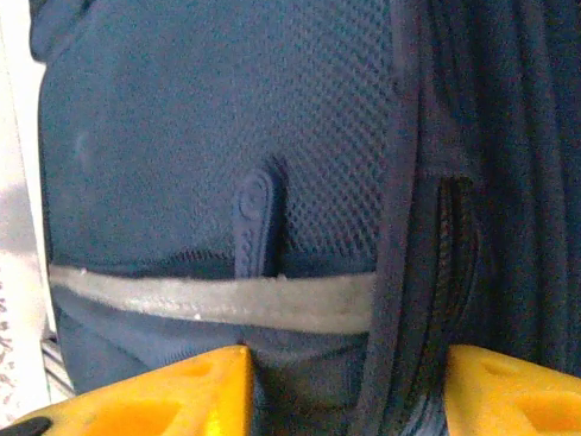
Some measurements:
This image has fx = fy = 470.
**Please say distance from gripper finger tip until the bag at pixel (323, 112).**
Approx. 5 centimeters

